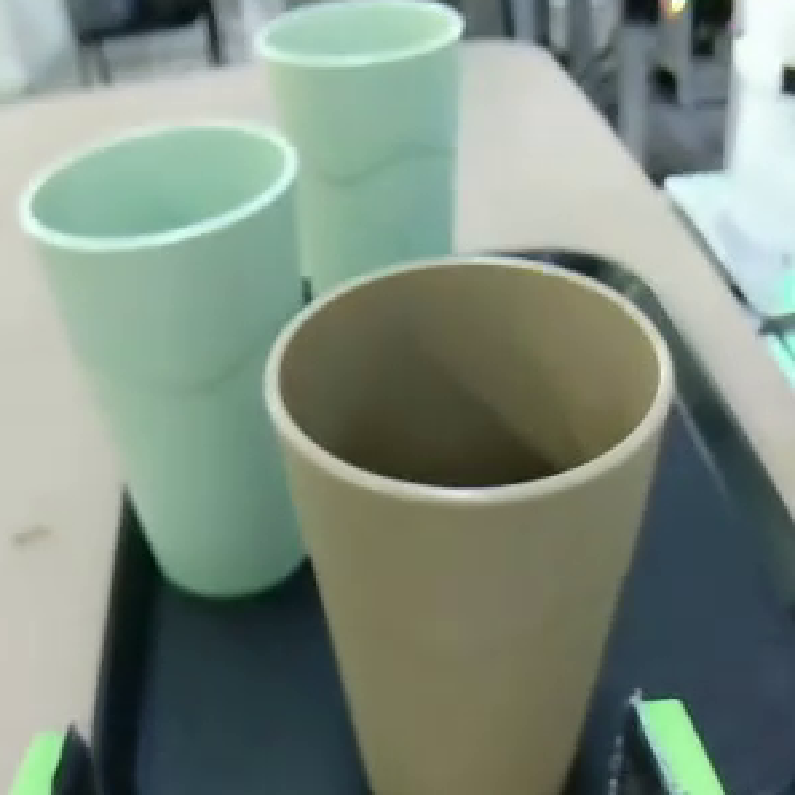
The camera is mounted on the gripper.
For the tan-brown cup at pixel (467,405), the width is 7.3 centimetres.
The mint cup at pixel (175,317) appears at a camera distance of 28.2 centimetres.
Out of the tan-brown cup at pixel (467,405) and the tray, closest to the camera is the tan-brown cup.
